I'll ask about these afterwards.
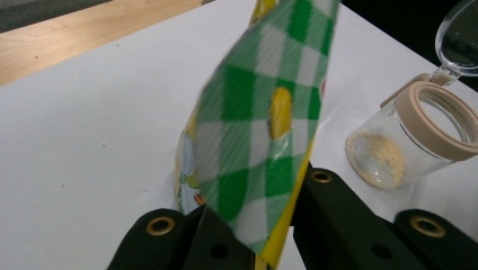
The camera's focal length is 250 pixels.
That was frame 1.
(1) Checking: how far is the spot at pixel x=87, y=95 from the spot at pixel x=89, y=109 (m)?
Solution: 0.016 metres
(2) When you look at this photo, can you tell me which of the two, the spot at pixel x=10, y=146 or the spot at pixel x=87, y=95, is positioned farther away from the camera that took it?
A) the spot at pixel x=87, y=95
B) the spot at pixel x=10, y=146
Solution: A
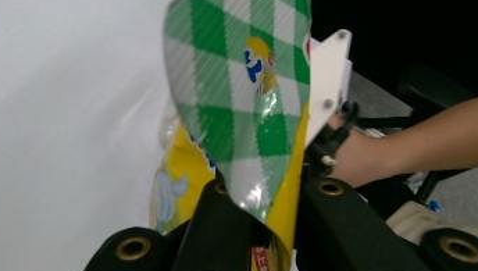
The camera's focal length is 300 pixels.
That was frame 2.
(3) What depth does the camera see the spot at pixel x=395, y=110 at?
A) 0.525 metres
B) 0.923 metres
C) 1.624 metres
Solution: C
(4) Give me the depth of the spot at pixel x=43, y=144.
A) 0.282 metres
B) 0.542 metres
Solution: A
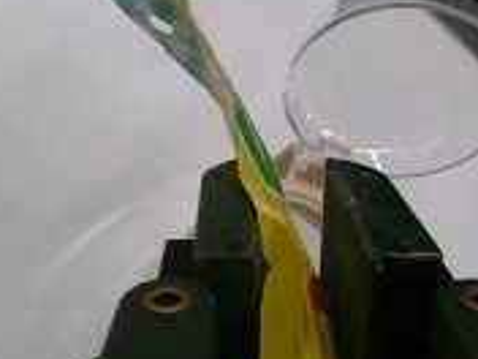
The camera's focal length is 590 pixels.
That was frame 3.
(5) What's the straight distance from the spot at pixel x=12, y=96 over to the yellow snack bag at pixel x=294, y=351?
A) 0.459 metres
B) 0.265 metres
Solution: B
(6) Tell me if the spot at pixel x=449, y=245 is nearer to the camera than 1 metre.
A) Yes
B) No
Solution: A
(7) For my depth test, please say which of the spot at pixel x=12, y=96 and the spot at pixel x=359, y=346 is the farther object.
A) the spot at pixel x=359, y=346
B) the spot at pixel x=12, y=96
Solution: B
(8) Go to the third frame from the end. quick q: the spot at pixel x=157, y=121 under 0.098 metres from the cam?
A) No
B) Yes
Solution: A
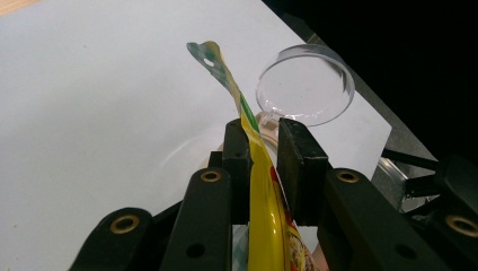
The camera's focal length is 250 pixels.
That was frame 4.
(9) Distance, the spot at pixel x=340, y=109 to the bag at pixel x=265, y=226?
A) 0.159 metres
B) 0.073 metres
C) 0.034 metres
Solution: A
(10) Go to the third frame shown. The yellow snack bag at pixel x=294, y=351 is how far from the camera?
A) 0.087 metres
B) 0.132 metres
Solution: A
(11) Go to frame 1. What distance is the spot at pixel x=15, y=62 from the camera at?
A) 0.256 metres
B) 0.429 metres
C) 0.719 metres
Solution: A
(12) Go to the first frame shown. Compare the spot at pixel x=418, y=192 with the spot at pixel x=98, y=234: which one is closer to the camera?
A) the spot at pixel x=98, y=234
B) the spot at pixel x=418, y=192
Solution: A
